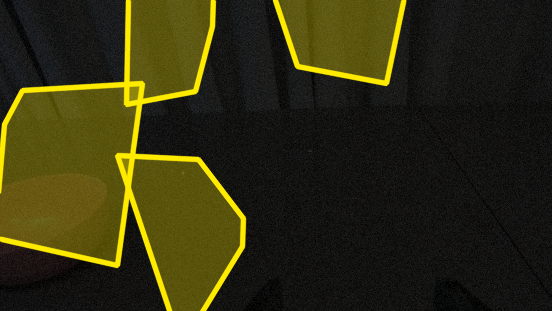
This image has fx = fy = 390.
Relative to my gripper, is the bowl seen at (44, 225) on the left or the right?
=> Left.
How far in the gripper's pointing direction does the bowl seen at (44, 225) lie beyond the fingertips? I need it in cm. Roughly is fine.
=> Approx. 25 centimeters.
